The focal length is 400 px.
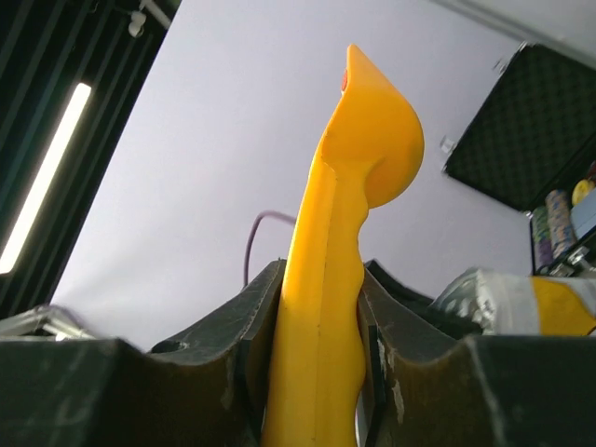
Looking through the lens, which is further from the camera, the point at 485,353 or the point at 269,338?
the point at 269,338

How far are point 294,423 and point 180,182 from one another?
33.93 inches

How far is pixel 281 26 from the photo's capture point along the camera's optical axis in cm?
86.7

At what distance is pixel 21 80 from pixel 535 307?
2194 millimetres

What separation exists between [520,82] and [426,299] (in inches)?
20.51

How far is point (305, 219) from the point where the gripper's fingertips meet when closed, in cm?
2.9

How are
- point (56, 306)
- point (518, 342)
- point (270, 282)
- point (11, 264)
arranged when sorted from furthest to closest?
point (11, 264) → point (56, 306) → point (270, 282) → point (518, 342)

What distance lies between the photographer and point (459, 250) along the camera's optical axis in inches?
33.83

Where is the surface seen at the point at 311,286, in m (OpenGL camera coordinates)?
(0.004, -0.017, -0.108)

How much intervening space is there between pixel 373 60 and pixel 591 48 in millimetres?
440

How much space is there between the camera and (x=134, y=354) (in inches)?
1.57

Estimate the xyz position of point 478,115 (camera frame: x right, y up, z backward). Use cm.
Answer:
(34.8, 20.8, -75.5)

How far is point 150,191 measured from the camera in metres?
0.904

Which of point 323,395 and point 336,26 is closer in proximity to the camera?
point 323,395

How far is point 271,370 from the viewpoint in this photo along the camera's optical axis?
3.78 inches

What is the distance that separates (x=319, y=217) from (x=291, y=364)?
0.159 feet

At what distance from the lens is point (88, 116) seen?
2.257 meters

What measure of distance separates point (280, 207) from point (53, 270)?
2.093 metres

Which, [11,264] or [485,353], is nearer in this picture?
[485,353]

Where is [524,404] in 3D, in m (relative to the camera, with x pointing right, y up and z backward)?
(0.018, -0.014, -0.030)

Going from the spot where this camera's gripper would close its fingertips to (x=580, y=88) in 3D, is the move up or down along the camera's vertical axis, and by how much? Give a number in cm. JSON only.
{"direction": "up", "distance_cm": 25.1}

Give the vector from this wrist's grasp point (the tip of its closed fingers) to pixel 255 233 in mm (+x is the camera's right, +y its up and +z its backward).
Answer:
(-98, -4, -738)

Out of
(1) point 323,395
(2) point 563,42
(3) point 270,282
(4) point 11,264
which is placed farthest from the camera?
(4) point 11,264

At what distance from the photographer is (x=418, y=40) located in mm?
845

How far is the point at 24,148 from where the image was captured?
1.959 meters

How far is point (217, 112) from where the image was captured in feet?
2.904

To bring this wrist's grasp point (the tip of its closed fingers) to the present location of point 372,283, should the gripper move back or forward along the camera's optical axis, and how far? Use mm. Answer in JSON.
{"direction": "back", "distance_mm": 33}
